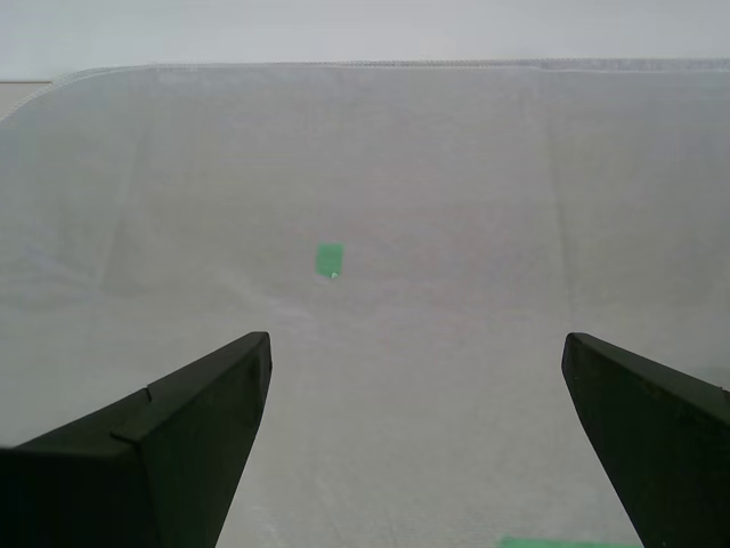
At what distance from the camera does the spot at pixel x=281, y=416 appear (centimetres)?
It's 29.1 cm away.

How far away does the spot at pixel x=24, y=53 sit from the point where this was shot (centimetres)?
Somewhere near 41.9 cm.

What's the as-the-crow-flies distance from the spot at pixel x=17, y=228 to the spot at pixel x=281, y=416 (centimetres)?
Somewhere around 27.1 cm.

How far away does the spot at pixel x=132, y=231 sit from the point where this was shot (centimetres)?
Roughly 35.4 cm.

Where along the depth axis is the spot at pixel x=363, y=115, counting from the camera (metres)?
Somewhere near 0.391 m.

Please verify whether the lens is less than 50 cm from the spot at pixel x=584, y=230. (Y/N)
Y

